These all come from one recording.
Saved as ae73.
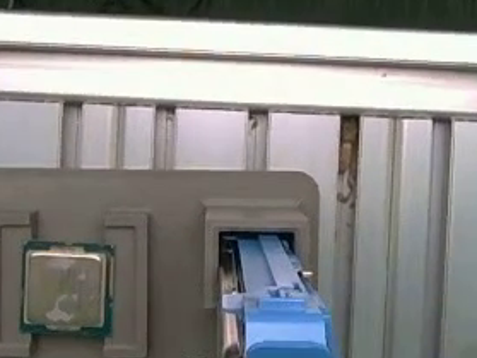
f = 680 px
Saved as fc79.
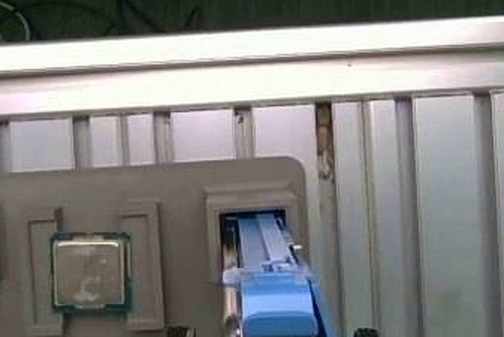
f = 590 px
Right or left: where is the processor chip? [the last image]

Left

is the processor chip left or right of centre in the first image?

Left

